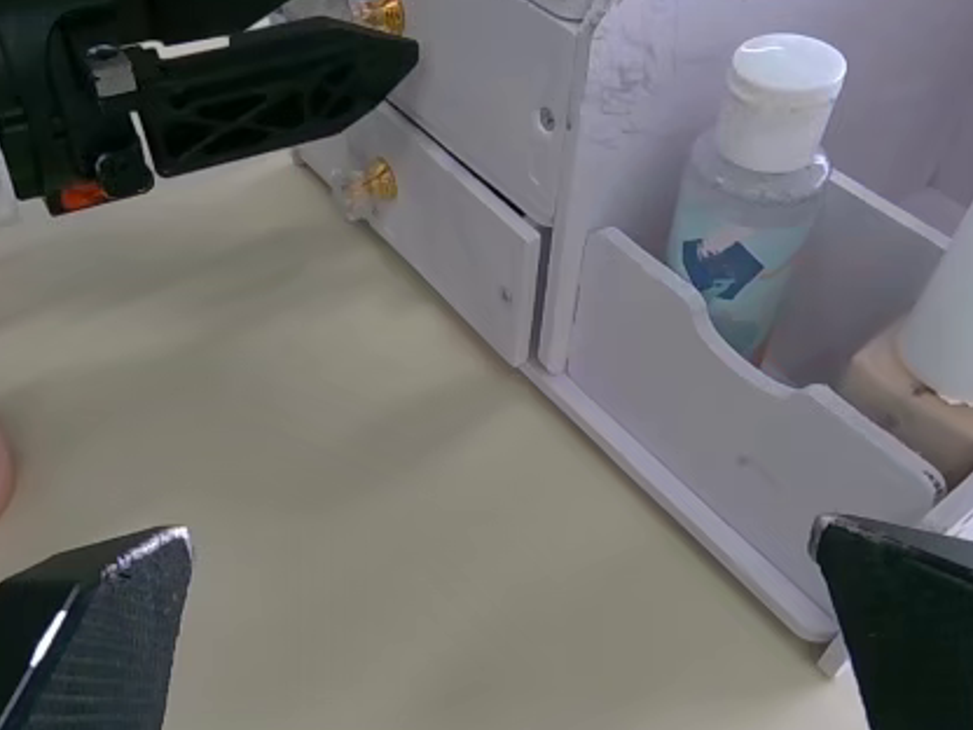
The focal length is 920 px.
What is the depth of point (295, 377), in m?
0.291
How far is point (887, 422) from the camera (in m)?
0.188
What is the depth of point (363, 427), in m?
0.278
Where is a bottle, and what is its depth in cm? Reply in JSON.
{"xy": [756, 171], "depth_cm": 19.4}
